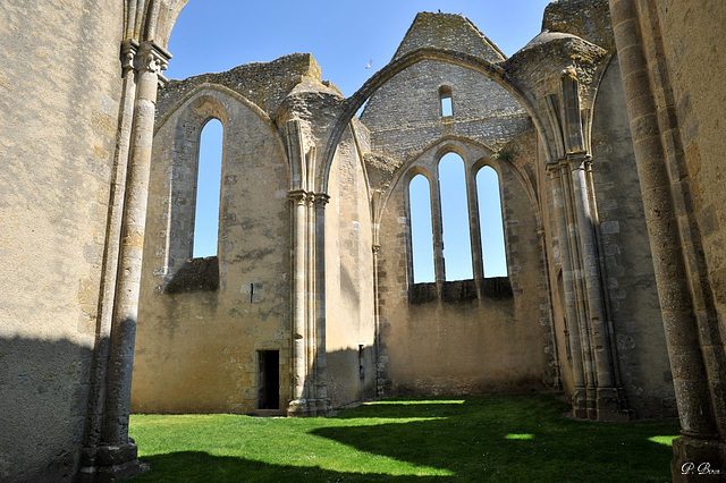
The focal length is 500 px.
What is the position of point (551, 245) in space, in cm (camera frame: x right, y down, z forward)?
(438, 9, 1148)

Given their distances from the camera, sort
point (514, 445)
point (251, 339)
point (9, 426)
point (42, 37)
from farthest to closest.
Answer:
point (251, 339) > point (514, 445) > point (42, 37) > point (9, 426)

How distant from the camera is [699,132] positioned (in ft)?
10.9

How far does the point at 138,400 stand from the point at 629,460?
377 inches

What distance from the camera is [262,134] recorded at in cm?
1140

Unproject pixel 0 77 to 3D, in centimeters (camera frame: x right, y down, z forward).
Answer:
(-302, -136, 412)

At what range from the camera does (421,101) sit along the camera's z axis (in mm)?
15523

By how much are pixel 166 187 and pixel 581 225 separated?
908 cm

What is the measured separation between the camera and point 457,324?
1355cm

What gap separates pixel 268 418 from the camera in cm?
890

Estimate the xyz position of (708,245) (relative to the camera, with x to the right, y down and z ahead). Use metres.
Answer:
(2.33, 0.03, 3.34)

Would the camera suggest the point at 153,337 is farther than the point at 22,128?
Yes

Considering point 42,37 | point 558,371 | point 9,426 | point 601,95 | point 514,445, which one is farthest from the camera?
point 558,371

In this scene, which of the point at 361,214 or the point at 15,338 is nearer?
the point at 15,338

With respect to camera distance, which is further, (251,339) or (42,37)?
(251,339)

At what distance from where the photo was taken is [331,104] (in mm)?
11133

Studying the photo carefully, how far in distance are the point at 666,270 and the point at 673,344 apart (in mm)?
527

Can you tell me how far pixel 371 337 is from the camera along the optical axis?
13.6 meters

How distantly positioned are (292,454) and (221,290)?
5746mm

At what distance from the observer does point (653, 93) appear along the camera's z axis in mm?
3869

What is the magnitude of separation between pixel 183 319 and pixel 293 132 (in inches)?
186

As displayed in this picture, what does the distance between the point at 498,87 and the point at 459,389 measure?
893 cm

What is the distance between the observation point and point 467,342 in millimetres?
13375
